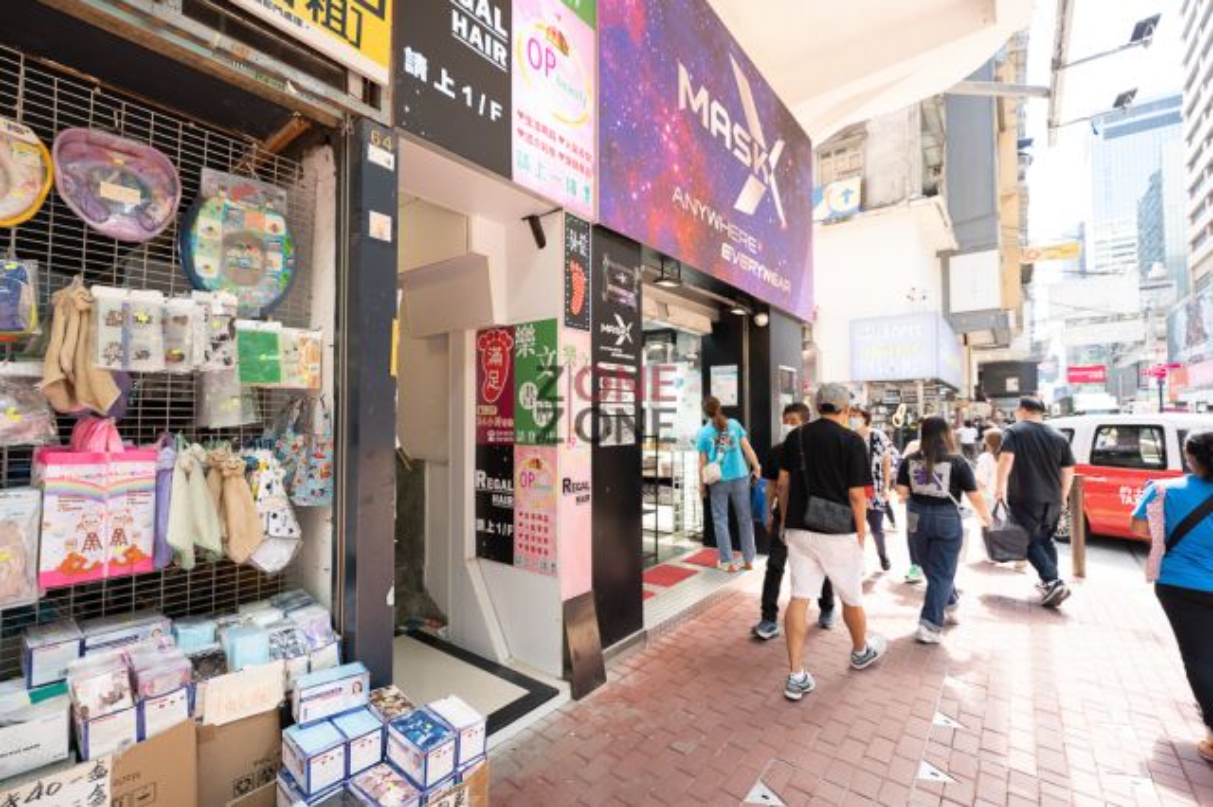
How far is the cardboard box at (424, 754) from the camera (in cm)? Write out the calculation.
Endpoints: (423, 708), (423, 790)
Real size: about 28.9 cm
Size in the image = 790 - 708 = 82 px
Focal length: about 550 px
Distance from the camera = focal length * real size / size in the image = 550 * 28.9 / 82 = 193.8 cm
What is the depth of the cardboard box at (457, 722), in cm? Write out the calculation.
Endpoints: (446, 696), (480, 759)
Real size: about 26.8 cm
Size in the image = sqrt((480 - 446)^2 + (759 - 696)^2) = 72 px
Distance from the camera = focal length * real size / size in the image = 550 * 26.8 / 72 = 204.7 cm
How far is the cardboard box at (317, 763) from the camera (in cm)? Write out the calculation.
Endpoints: (313, 722), (313, 795)
Real size: about 24.3 cm
Size in the image = 795 - 722 = 73 px
Distance from the camera = focal length * real size / size in the image = 550 * 24.3 / 73 = 183.1 cm
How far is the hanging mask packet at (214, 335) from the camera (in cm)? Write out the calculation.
Endpoints: (214, 291), (214, 370)
Real size: about 29.5 cm
Size in the image = 370 - 291 = 79 px
Distance from the camera = focal length * real size / size in the image = 550 * 29.5 / 79 = 205.4 cm
